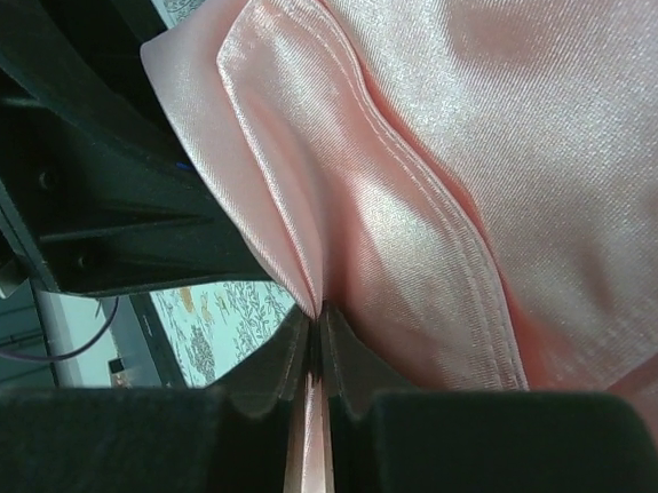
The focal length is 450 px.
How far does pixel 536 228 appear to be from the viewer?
97 millimetres

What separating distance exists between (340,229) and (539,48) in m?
0.070

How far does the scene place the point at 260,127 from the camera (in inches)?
5.25

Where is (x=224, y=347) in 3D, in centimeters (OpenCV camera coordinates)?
(-6.8, 6.6, 29.2)

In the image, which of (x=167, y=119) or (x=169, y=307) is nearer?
(x=167, y=119)

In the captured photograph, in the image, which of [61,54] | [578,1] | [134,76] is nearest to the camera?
[578,1]

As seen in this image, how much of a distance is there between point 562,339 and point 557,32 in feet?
0.206

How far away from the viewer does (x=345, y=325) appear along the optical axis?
118 millimetres

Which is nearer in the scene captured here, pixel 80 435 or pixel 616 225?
pixel 80 435

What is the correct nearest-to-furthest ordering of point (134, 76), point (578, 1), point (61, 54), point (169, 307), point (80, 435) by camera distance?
point (80, 435) → point (578, 1) → point (61, 54) → point (134, 76) → point (169, 307)

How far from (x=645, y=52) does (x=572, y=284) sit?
44 mm

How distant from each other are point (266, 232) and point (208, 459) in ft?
0.340

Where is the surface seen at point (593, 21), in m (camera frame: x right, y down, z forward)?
(0.046, -0.039, 0.078)

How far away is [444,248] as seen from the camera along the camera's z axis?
115mm

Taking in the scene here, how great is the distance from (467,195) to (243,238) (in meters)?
0.065

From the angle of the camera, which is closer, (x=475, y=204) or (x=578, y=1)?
(x=578, y=1)

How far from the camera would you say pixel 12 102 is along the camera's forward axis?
0.355ft

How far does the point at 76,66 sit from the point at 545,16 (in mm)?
104

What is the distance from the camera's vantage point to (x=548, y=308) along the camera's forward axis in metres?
0.099

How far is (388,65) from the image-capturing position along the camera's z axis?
117 millimetres

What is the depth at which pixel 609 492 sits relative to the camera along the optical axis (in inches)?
1.17

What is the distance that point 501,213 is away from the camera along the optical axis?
0.102 m

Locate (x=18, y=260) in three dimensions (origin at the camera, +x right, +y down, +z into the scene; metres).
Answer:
(-0.095, 0.004, 0.135)
